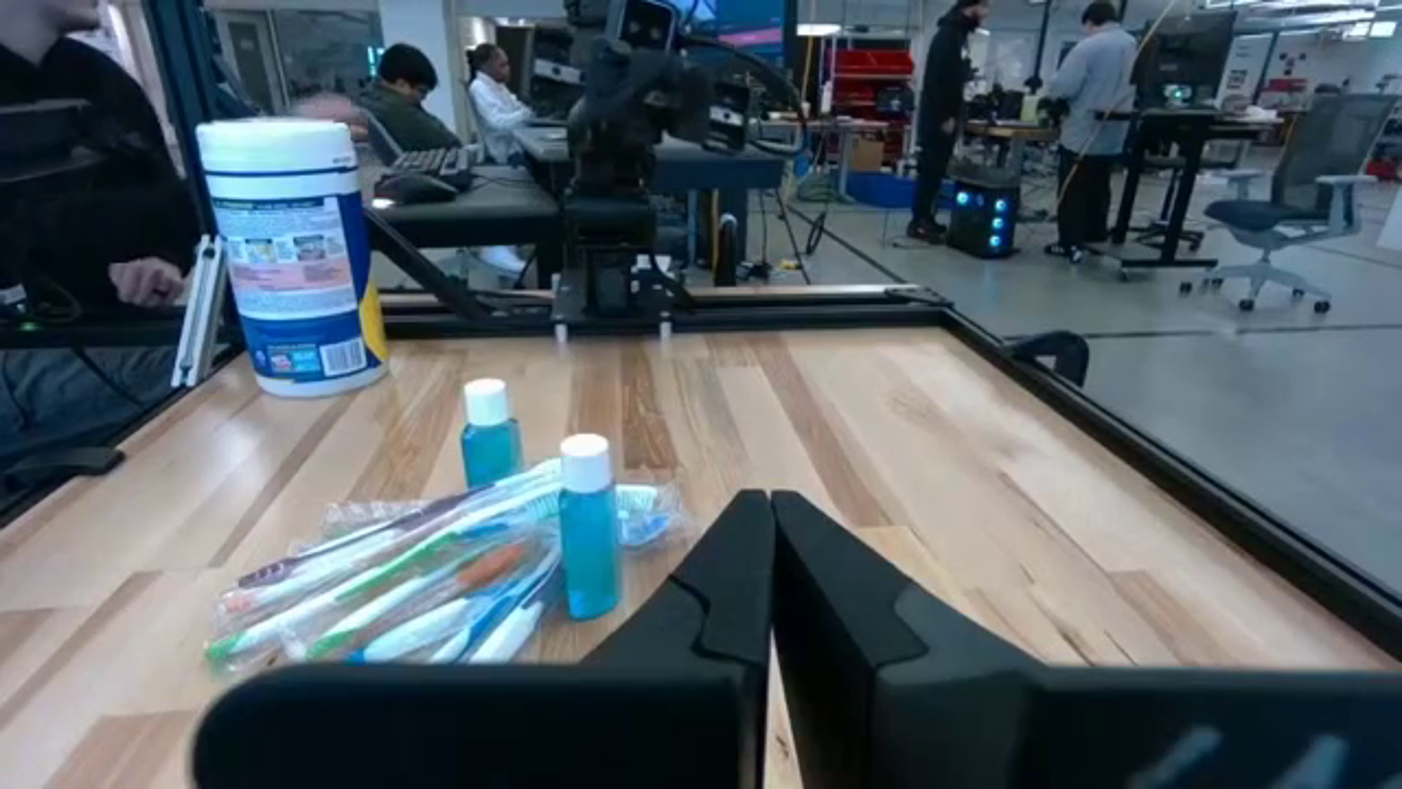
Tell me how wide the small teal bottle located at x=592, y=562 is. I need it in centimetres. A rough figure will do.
3 centimeters

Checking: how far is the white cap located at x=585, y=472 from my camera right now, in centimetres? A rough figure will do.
33 centimeters

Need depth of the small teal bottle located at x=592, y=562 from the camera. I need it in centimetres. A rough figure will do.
35 centimeters

